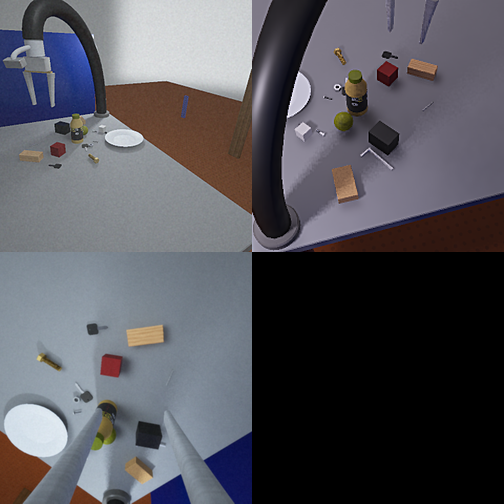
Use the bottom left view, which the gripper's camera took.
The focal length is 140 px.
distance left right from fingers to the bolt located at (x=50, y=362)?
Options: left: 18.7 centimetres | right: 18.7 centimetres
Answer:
left: 18.7 centimetres
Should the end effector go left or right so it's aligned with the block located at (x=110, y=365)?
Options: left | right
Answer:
left
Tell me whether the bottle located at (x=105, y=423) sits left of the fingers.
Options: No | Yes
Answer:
Yes
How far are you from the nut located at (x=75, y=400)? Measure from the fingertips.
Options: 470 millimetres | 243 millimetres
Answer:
243 millimetres
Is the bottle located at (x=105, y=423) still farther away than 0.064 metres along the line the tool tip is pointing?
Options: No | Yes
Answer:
Yes
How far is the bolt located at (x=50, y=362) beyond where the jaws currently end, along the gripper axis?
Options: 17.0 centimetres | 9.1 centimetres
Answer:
17.0 centimetres
